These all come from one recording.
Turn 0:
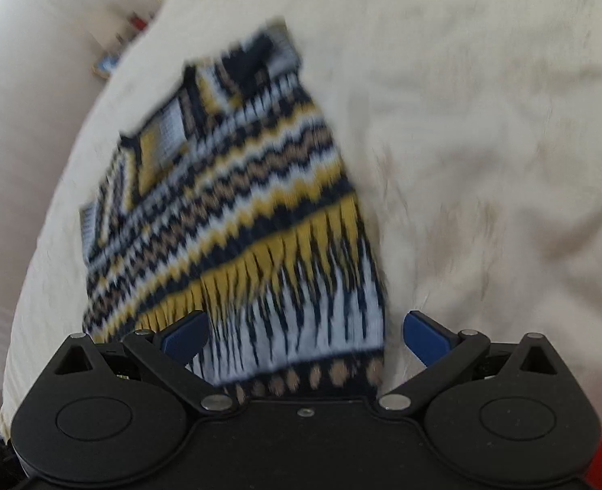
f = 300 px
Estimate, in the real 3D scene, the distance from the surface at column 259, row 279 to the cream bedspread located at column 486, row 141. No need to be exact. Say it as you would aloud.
Sixteen centimetres.
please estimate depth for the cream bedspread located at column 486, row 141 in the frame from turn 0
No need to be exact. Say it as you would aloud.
Fifteen centimetres.
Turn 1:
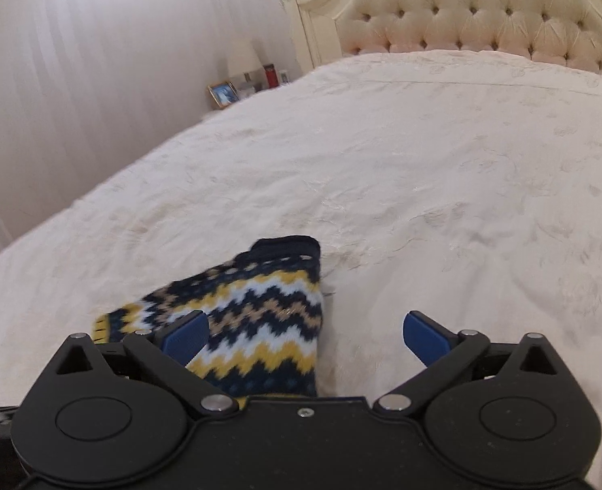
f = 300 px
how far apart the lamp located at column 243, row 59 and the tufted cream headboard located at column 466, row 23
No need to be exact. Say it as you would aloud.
One hundred thirteen centimetres.
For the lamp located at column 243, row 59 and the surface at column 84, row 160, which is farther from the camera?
The lamp located at column 243, row 59.
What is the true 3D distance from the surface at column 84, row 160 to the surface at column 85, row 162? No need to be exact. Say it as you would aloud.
One centimetre.
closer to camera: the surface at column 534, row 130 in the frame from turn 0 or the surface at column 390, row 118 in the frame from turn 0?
The surface at column 534, row 130 in the frame from turn 0.
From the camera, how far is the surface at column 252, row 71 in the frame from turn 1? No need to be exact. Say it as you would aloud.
One hundred forty-six centimetres.
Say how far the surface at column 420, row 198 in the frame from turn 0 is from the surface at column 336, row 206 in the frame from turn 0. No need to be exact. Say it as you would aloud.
Five centimetres.
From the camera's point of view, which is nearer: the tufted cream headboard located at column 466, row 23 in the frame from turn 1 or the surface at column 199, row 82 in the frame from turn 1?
The tufted cream headboard located at column 466, row 23 in the frame from turn 1.
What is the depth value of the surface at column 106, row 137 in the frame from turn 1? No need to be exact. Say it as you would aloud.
One hundred fifteen centimetres.
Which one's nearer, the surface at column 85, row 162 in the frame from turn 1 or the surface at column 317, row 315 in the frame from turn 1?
The surface at column 317, row 315 in the frame from turn 1.
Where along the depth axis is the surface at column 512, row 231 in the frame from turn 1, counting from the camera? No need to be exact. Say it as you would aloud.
Twenty-five centimetres.
